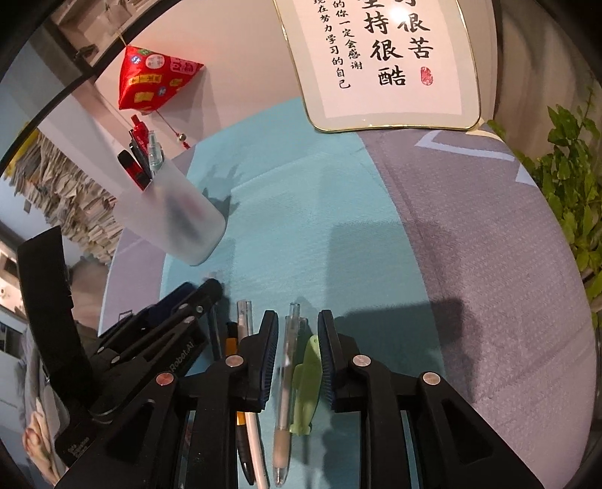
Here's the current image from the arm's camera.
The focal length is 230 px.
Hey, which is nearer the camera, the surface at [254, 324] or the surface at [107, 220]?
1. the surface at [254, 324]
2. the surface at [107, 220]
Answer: 1. the surface at [254, 324]
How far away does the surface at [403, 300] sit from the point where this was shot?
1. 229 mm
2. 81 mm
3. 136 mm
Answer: 3. 136 mm
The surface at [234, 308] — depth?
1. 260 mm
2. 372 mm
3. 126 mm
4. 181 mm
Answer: 4. 181 mm
